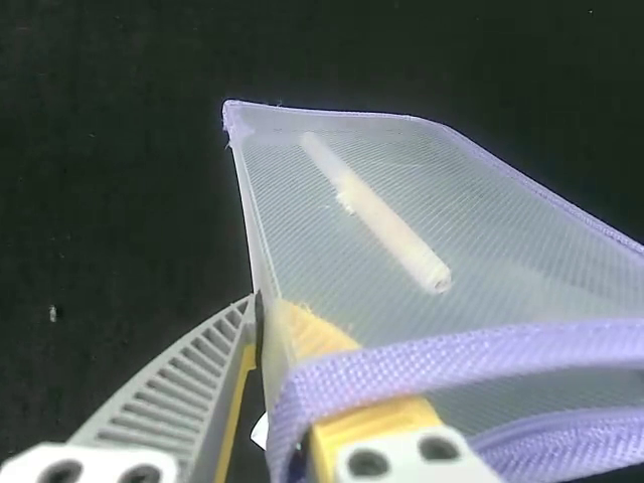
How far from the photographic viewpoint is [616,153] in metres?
0.298

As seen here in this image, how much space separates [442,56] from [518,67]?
51 millimetres

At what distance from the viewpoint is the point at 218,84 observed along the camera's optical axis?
0.902 feet

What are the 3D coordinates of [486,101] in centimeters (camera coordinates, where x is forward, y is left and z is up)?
(29.2, -11.1, 8.5)

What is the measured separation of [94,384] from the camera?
25.5 centimetres

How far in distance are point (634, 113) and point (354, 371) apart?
315 mm

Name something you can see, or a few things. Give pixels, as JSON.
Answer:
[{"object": "pale pen", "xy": [372, 226]}, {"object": "purple zip band", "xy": [453, 346]}]

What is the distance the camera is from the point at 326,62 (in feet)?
0.927

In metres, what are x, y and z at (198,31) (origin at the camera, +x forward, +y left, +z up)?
(0.276, 0.067, 0.122)

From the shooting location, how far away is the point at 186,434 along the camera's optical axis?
3.24 inches

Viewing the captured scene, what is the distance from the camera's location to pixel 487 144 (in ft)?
0.949

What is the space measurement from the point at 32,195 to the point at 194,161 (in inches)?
3.60

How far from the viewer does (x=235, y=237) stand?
0.885 ft

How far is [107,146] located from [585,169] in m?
0.295

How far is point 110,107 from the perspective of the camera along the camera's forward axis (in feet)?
0.877
